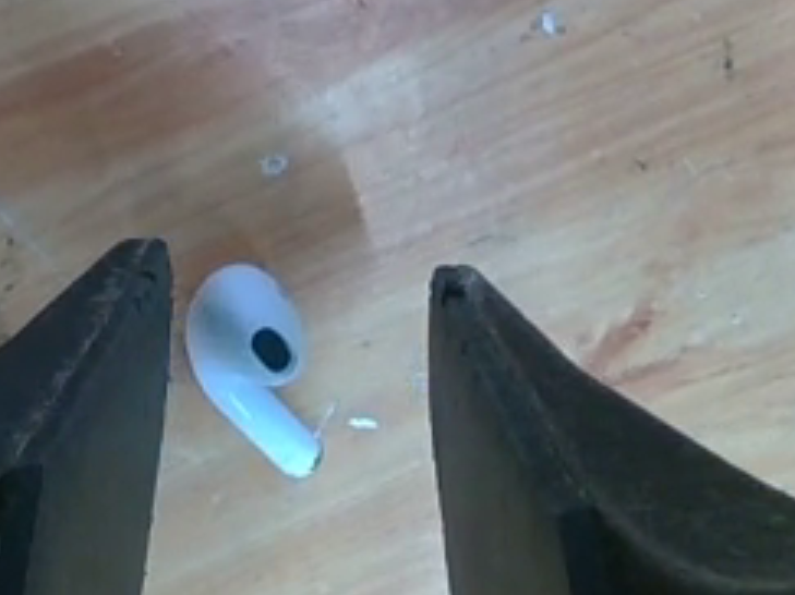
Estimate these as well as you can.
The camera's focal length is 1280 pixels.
<question>Planning a pinch grasp: is the white earbud at (x=243, y=315) narrower than the 3 cm finger gap? Answer yes or no.</question>
<answer>Yes.</answer>
